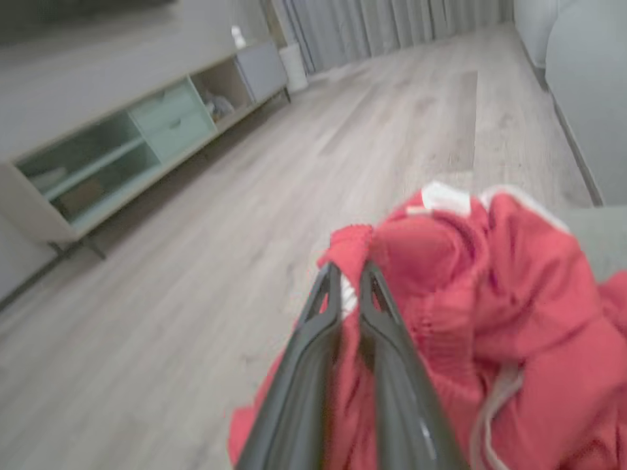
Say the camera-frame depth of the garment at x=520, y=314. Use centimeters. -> 13.2
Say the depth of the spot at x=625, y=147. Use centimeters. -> 45.2
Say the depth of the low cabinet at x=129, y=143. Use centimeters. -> 166.1
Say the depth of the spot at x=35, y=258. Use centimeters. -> 160.2
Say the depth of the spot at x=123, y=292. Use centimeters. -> 122.1
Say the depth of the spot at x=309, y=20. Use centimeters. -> 328.6
